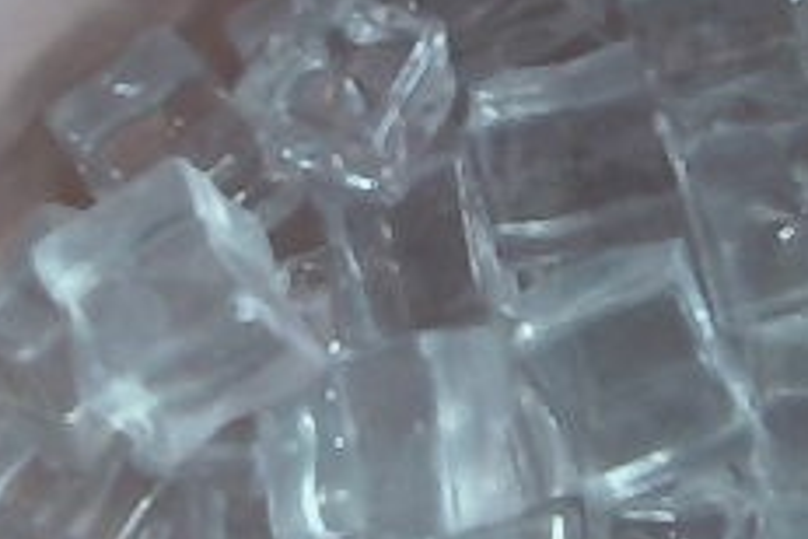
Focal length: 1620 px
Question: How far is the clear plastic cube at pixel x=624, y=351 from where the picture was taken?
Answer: roughly 0.187 m

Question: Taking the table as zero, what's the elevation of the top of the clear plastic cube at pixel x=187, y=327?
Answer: roughly 0.076 m

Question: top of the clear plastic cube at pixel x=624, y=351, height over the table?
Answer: roughly 0.064 m

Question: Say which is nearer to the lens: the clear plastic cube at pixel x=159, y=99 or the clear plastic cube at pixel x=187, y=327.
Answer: the clear plastic cube at pixel x=187, y=327

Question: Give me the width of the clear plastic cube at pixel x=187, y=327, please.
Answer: roughly 0.023 m

